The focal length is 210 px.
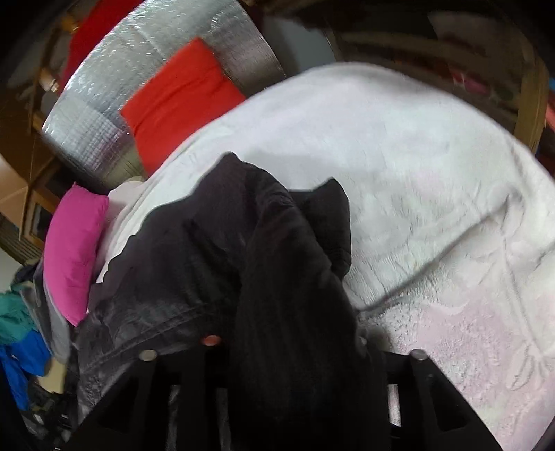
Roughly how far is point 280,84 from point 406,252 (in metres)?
0.489

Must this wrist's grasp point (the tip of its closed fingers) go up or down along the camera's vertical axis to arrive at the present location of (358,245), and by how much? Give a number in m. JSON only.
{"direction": "up", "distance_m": 0.036}

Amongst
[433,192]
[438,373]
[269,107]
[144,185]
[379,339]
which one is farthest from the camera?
[144,185]

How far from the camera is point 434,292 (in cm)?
10.0

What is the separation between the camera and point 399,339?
97 mm

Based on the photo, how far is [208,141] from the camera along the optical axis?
0.373 metres

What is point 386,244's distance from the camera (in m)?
0.129

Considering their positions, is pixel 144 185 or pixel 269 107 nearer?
pixel 269 107

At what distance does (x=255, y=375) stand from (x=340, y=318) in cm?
4.4

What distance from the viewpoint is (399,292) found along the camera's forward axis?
11.1cm

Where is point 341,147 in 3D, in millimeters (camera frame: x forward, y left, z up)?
(193, -61, 97)

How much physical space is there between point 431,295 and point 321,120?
0.232m

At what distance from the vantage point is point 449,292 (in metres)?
0.095

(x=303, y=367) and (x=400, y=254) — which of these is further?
(x=400, y=254)

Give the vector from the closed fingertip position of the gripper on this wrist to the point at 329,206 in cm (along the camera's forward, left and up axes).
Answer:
(2.2, -3.4, 6.4)

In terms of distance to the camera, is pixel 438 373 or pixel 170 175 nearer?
pixel 438 373

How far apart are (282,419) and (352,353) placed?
0.126 ft

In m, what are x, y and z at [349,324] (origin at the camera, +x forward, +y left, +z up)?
(0.085, -0.030, -0.035)

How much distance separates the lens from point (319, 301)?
9.3 centimetres

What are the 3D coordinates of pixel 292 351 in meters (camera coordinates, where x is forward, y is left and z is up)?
(0.080, -0.005, -0.044)

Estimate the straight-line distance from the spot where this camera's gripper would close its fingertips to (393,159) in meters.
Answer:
0.150

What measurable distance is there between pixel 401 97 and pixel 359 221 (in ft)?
0.686

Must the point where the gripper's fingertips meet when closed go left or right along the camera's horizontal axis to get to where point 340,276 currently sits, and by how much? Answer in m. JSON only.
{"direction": "right", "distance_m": 0.036}

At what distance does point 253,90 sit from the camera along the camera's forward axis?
0.626 m

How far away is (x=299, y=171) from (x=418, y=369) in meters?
0.188

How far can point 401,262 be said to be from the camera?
0.389 ft

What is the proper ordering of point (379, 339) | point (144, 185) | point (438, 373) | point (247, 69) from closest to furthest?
point (438, 373)
point (379, 339)
point (144, 185)
point (247, 69)
